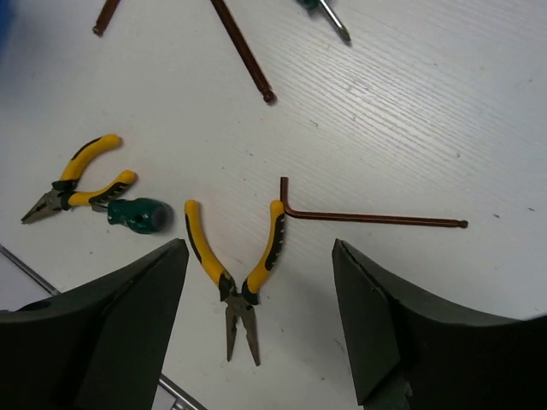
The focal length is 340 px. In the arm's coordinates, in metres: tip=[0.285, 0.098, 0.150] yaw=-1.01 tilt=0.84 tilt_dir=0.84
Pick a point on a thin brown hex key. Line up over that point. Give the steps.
Thin brown hex key: at (297, 213)
Spot straight below the gripper: (314, 217)
Offset right in the picture ≈ -0.015 m
Offset up in the picture ≈ 0.002 m
Picture right, in the arm's axes = (cos(yaw), sin(yaw)) = (cos(-1.01), sin(-1.01)) = (0.532, -0.847)
Picture up, in the arm's axes = (-sin(yaw), cos(yaw)) = (0.847, 0.532)
Move = offset right * picture right + offset up * picture up = -0.015 * (0.532, -0.847) + 0.002 * (0.847, 0.532) = (-0.006, 0.014) m
Target = tip + move = (0.285, 0.098) + (-0.006, 0.014) = (0.279, 0.112) m
Distance to move = sqrt((-0.006)^2 + 0.014^2) = 0.015 m
Lined up to begin with (within 0.02 m)? 0.015 < 0.02, so yes
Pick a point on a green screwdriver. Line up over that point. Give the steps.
Green screwdriver: at (145, 215)
Spot straight below the gripper: (314, 217)
Offset right in the picture ≈ -0.147 m
Offset up in the picture ≈ -0.002 m
Picture right, in the arm's axes = (cos(yaw), sin(yaw)) = (cos(-1.01), sin(-1.01)) = (0.532, -0.847)
Picture up, in the arm's axes = (-sin(yaw), cos(yaw)) = (0.847, 0.532)
Move = offset right * picture right + offset up * picture up = -0.147 * (0.532, -0.847) + (-0.002) * (0.847, 0.532) = (-0.080, 0.123) m
Target = tip + move = (0.285, 0.098) + (-0.080, 0.123) = (0.205, 0.221) m
Distance to move = sqrt((-0.080)^2 + 0.123^2) = 0.147 m
Lined up to begin with (within 0.02 m)? 0.147 >= 0.02, so no
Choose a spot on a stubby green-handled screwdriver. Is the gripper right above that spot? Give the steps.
Stubby green-handled screwdriver: at (338, 27)
Spot straight below the gripper: (314, 217)
Offset right in the picture ≈ 0.017 m
Offset up in the picture ≈ 0.148 m
Picture right, in the arm's axes = (cos(yaw), sin(yaw)) = (cos(-1.01), sin(-1.01)) = (0.532, -0.847)
Picture up, in the arm's axes = (-sin(yaw), cos(yaw)) = (0.847, 0.532)
Move = offset right * picture right + offset up * picture up = 0.017 * (0.532, -0.847) + 0.148 * (0.847, 0.532) = (0.134, 0.064) m
Target = tip + move = (0.285, 0.098) + (0.134, 0.064) = (0.419, 0.162) m
Distance to move = sqrt(0.134^2 + 0.064^2) = 0.148 m
Lined up (within 0.02 m)? 0.148 >= 0.02, so no
